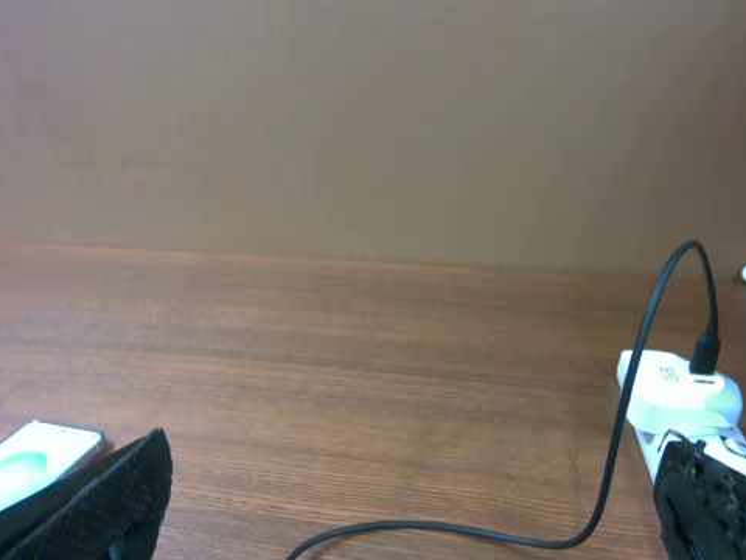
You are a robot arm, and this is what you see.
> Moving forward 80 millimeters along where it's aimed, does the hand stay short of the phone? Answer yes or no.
yes
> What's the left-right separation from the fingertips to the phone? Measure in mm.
250 millimeters to the left
